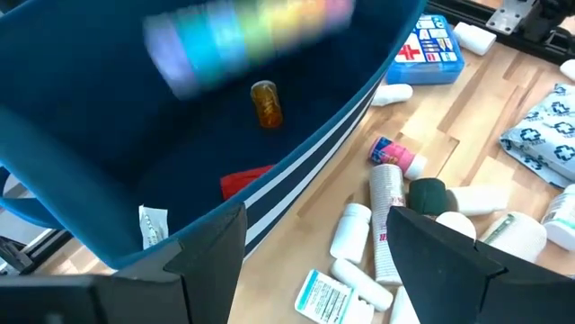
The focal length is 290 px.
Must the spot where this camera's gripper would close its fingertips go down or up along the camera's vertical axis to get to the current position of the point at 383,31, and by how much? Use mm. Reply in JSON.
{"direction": "up", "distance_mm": 185}

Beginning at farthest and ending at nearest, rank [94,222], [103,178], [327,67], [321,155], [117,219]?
1. [327,67]
2. [103,178]
3. [321,155]
4. [117,219]
5. [94,222]

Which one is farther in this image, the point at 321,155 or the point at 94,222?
the point at 321,155

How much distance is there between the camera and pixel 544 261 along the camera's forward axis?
376mm

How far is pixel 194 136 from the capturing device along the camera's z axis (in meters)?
0.480

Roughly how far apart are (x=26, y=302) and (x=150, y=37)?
1.307 ft

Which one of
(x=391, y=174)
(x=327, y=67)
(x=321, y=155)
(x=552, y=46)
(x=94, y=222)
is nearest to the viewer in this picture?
(x=94, y=222)

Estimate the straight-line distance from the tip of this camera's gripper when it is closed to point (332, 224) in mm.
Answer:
318

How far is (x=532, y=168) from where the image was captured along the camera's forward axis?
1.435 feet

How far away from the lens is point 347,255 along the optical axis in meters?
0.370

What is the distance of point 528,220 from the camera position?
1.179ft

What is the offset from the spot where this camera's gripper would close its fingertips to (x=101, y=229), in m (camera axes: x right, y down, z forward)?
(-0.128, 0.022, 0.071)

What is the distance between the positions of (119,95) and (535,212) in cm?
58.7

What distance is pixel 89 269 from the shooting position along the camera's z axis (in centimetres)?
39.8

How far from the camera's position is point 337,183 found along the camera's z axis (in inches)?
17.65

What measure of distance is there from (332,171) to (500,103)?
333mm

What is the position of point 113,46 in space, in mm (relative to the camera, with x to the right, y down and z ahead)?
(-205, -137, 334)

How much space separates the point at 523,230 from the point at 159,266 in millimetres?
432

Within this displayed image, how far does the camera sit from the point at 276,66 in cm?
54.2

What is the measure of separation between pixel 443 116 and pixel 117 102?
0.504 meters

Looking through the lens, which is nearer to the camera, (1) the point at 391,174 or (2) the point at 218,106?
(1) the point at 391,174

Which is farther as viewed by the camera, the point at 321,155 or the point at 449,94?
the point at 449,94

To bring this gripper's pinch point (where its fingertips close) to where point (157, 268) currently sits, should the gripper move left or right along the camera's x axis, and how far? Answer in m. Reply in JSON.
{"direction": "left", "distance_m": 0.037}

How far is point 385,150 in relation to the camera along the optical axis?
1.445ft

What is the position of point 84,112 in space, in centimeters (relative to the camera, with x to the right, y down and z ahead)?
(-23.9, -6.0, 33.5)

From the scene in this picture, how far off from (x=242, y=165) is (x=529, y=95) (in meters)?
0.524

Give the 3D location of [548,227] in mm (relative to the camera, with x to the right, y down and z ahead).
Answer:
(339, 82, 377)
